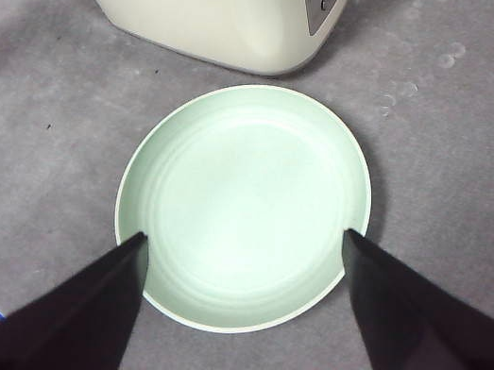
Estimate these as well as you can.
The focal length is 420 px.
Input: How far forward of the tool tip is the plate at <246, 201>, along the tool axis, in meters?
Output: The plate at <246, 201>: 0.204 m.
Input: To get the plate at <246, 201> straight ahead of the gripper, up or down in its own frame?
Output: It's down in the gripper's frame.
